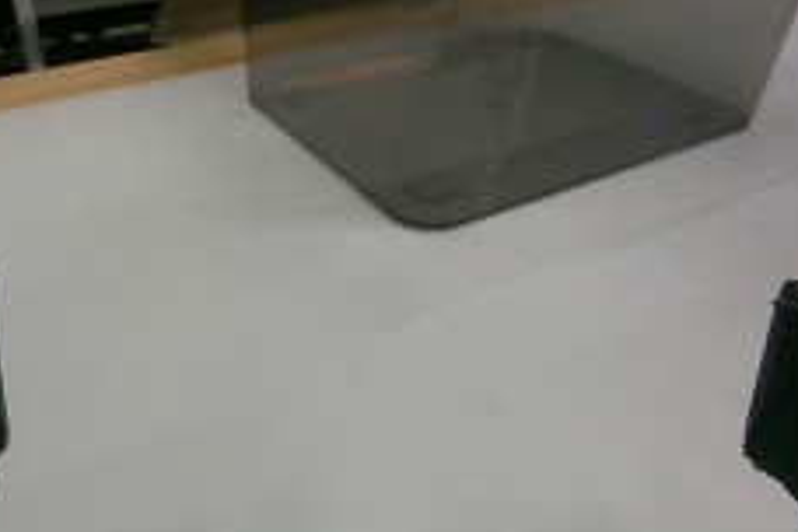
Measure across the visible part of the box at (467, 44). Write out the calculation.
Actual span ≈ 26.2 cm
Opposite edges: (247, 68), (797, 10)
Span in pixels = √((797 − 247)² + (68 − 10)²) = 553 px
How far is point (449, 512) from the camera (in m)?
0.205
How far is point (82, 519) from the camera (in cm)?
20.2
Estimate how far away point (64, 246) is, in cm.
30.2
